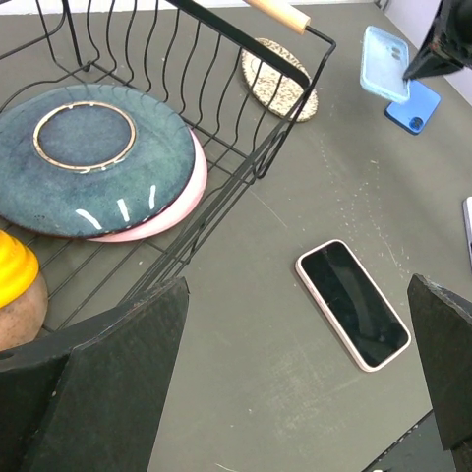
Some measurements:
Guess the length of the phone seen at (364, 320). The longest measurement of the phone seen at (364, 320) is around 15.3 centimetres.
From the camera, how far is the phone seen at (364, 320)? The z-distance from the camera to the phone seen at (364, 320) is 43.3 centimetres.
